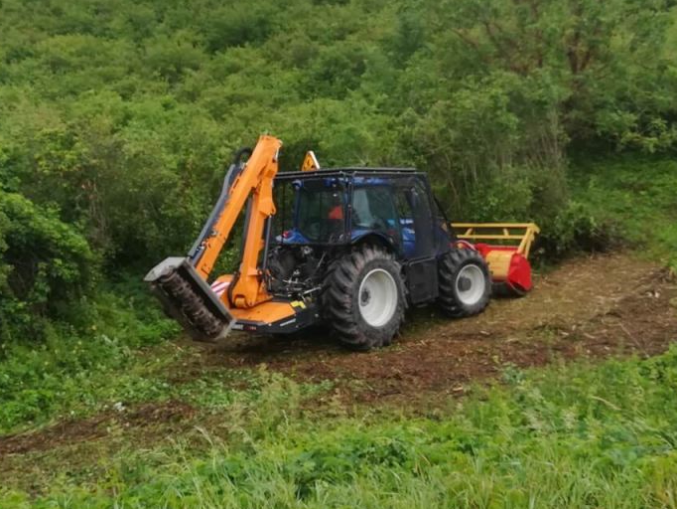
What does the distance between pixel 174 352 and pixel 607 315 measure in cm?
504

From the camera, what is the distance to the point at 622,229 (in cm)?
1501

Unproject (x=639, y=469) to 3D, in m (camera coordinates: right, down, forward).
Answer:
(1.44, 1.02, 3.89)

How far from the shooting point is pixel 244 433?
4969 millimetres

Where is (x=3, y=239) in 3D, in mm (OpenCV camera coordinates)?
(-3411, -161, 8315)

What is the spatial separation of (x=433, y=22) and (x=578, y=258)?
6837 millimetres

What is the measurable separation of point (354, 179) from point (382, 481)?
5.22 metres

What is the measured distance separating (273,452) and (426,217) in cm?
579

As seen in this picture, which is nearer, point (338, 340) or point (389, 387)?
point (389, 387)

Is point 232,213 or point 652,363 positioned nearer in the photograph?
point 652,363

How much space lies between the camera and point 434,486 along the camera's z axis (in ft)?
12.5

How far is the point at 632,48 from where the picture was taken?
17.5 metres

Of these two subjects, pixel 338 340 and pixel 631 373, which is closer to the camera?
pixel 631 373

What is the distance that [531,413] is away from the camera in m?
5.11

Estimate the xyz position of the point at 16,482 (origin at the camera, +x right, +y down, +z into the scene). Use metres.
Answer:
(-2.11, 1.49, 5.42)

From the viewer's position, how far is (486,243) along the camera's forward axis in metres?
12.9

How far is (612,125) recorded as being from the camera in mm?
17919

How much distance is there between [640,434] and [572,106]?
14.6 metres

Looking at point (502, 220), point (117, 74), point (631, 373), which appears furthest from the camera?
point (117, 74)

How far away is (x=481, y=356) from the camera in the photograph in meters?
8.18

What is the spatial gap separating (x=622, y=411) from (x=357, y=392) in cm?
239

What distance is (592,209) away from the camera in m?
15.0

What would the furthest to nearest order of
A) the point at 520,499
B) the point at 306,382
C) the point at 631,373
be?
the point at 306,382 > the point at 631,373 > the point at 520,499
